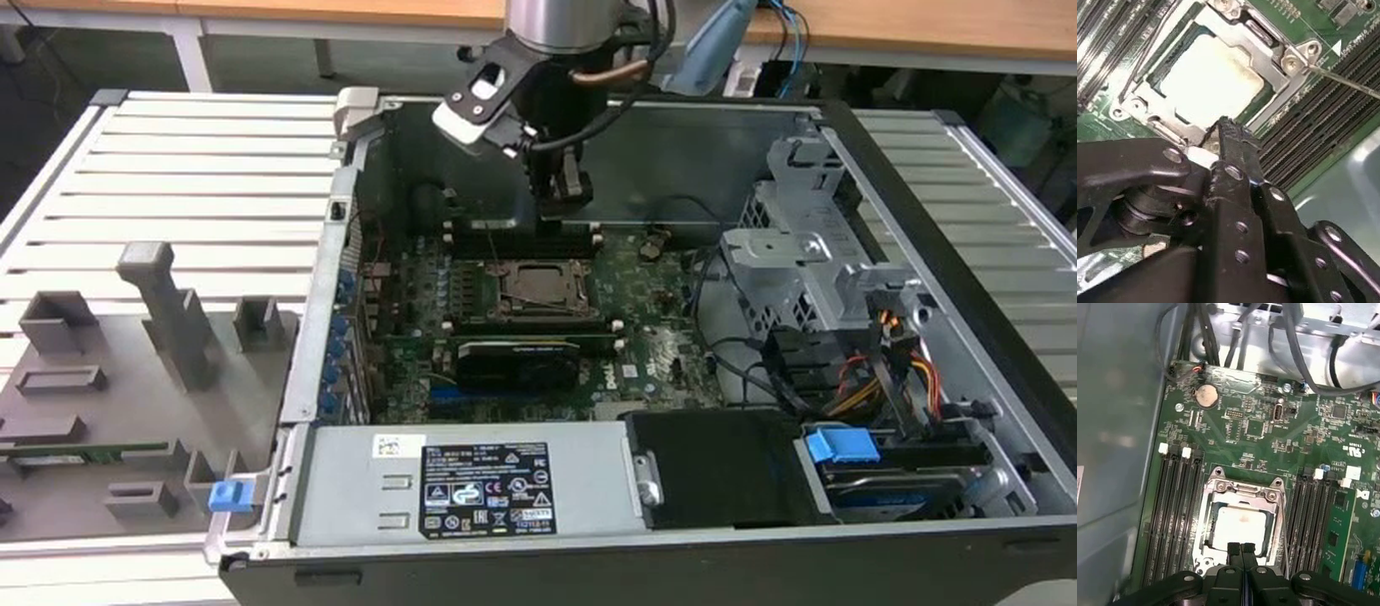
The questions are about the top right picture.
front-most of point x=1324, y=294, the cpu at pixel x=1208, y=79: point x=1324, y=294
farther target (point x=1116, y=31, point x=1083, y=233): point x=1116, y=31
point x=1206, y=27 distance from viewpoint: 19.7 centimeters
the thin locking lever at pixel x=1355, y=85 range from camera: 22.0 centimeters
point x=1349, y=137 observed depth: 23.9 centimeters
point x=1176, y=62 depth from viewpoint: 20.3 centimeters
